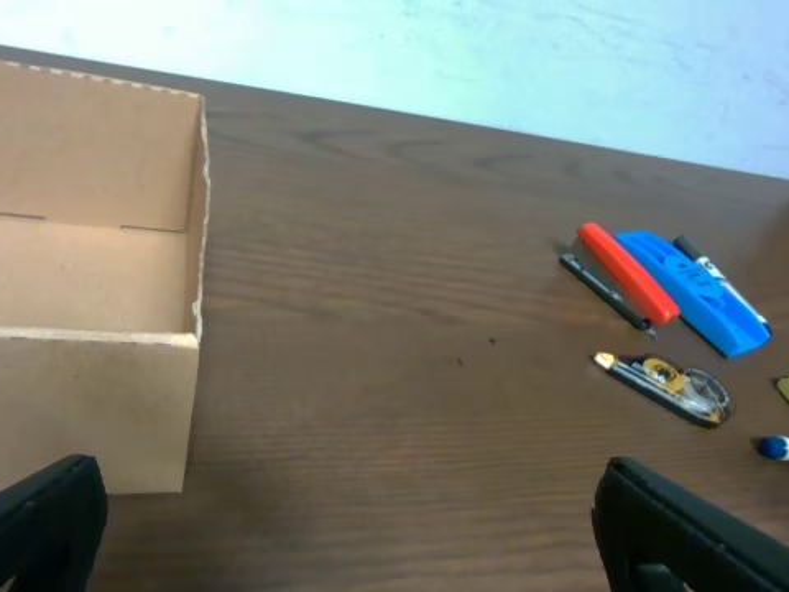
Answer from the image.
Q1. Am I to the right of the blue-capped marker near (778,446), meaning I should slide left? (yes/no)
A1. No.

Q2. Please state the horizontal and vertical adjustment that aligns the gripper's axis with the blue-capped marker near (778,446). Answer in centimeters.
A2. 28.6 centimeters to the right, then 17.0 centimeters down.

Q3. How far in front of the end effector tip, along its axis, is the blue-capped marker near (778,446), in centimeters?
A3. About 20.0 centimeters.

